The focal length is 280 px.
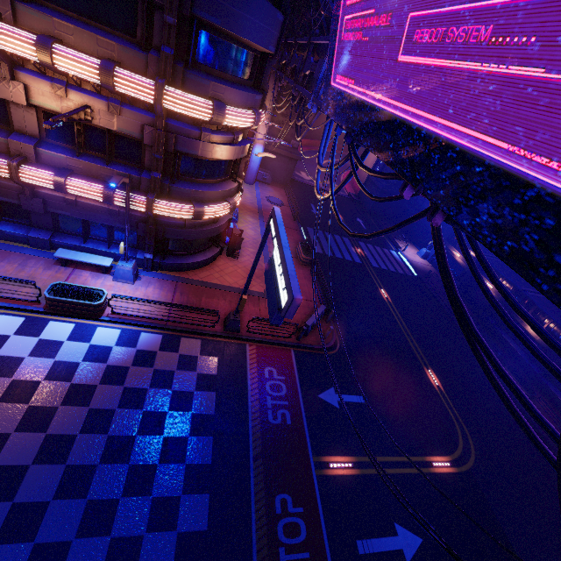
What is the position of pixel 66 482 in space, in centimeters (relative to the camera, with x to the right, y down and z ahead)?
(-655, 617, 857)

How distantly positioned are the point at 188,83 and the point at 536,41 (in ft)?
37.8

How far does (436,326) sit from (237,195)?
18.9m

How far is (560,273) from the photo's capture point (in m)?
2.83

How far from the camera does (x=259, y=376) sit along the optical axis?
13.7 metres

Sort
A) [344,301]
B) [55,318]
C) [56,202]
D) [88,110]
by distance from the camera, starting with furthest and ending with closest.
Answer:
[344,301] → [56,202] → [55,318] → [88,110]

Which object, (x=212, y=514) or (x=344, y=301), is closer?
(x=212, y=514)

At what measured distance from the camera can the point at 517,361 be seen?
900 inches

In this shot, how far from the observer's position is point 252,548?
8.93 meters

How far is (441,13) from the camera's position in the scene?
431 centimetres

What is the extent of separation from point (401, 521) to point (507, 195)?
43.3 ft

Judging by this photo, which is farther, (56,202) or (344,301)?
(344,301)

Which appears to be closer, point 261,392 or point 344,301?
point 261,392

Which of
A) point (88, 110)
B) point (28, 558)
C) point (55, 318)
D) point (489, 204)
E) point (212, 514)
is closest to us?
point (489, 204)

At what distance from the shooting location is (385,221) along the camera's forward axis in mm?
39438

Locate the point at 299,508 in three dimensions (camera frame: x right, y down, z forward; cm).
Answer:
(68, 829, 1018)

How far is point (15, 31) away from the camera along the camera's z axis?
29.6 ft

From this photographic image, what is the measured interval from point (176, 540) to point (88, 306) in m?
9.48

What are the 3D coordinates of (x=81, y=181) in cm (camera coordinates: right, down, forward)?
(-868, -435, 1227)

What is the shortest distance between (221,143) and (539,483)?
78.5 feet

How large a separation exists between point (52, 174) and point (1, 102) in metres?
3.14

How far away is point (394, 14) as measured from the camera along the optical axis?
561cm

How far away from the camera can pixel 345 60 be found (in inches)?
324
